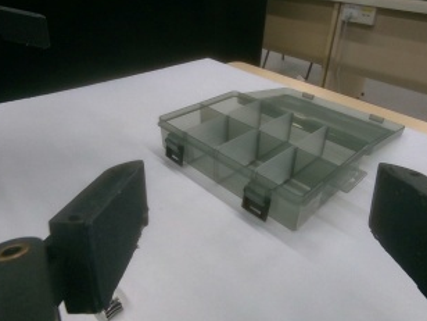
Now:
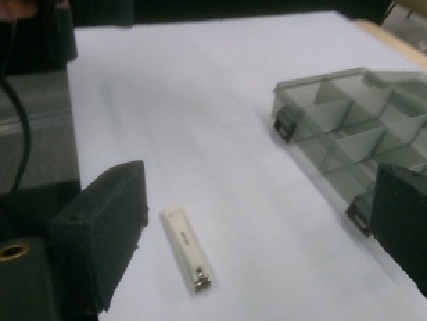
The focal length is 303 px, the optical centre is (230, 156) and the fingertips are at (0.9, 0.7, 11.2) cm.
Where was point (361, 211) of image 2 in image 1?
[253, 200]
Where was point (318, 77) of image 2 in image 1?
[195, 105]
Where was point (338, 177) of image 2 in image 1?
[232, 181]
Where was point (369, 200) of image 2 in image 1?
[259, 189]
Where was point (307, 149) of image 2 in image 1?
[200, 166]
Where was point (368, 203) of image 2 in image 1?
[258, 192]
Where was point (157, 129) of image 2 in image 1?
[47, 186]
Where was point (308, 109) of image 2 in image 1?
[189, 130]
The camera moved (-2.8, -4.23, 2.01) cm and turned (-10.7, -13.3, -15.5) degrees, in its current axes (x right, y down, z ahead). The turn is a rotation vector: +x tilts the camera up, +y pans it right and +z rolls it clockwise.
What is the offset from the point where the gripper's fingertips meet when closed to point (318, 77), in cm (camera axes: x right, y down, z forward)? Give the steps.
In image 1: (195, 105)
Lens distortion: small
Without the rotation = (195, 105) rotated by (10.7, 13.3, 15.5) degrees = (289, 46)
Parallax in y = 46 − 77 = -31 px
Pixels from centre = 46 − 156 = -110 px
Depth = (focal length × move down − pixels from centre × move ahead) / parallax = (303 × (-4.23) − (-110) × 2.01) / (-31) = (-1281.69 − (-221.1)) / (-31) = -1060.59 / (-31) = 34.2 cm
Right of the camera = (x − centre x) × depth / focal length = (318 − 230) × 34.2 / 303 = 9.9 cm
Down from the camera = (y − centre y) × depth / focal length = (77 − 156) × 34.2 / 303 = -8.9 cm
From the fingertips = (right, down, depth) − fingertips = (9.9, -8.9, 34.2) − (0.9, 0.7, 11.2) = (9.0, -9.6, 23.0) cm
Between the fingers? no
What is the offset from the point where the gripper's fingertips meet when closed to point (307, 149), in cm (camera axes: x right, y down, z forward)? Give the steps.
In image 1: (200, 166)
Lens distortion: small
Without the rotation = (200, 166) rotated by (10.7, 13.3, 15.5) degrees = (276, 110)
Parallax in y = 110 − 149 = -39 px
Pixels from centre = 110 − 156 = -46 px
Depth = (focal length × move down − pixels from centre × move ahead) / parallax = (303 × (-4.23) − (-46) × 2.01) / (-39) = (-1281.69 − (-92.46)) / (-39) = -1189.23 / (-39) = 30.5 cm
Right of the camera = (x − centre x) × depth / focal length = (307 − 230) × 30.5 / 303 = 7.8 cm
Down from the camera = (y − centre y) × depth / focal length = (149 − 156) × 30.5 / 303 = -0.7 cm
From the fingertips = (right, down, depth) − fingertips = (7.8, -0.7, 30.5) − (0.9, 0.7, 11.2) = (6.9, -1.4, 19.3) cm
Between the fingers? no
